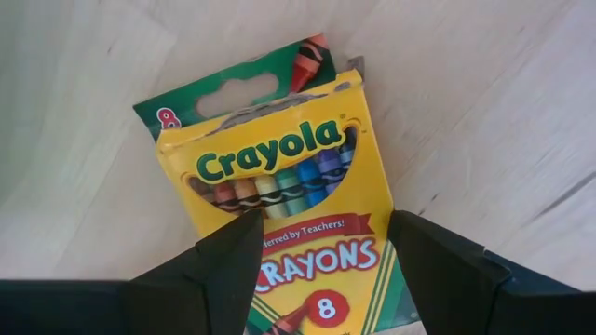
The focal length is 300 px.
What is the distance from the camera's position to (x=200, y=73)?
3.94 inches

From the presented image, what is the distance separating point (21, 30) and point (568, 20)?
0.17m

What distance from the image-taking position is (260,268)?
0.10m

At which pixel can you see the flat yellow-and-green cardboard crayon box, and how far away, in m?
(290, 219), 0.102 m

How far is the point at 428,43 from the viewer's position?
9.4 centimetres

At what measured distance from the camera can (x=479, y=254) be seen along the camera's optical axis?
0.07 metres

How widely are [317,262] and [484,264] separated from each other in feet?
0.18

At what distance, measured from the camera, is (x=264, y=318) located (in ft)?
0.38

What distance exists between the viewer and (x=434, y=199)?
0.364 feet

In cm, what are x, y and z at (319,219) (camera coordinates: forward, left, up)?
(10.2, -0.6, -1.6)

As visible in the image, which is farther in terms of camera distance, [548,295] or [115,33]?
[115,33]

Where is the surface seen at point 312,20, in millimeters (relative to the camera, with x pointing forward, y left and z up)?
(93, -4, 47)

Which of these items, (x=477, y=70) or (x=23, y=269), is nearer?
(x=477, y=70)

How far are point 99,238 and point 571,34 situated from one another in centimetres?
18.2

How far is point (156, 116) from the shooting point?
0.10 meters

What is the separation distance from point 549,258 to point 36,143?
0.656 ft

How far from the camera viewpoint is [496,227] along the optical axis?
0.372 ft
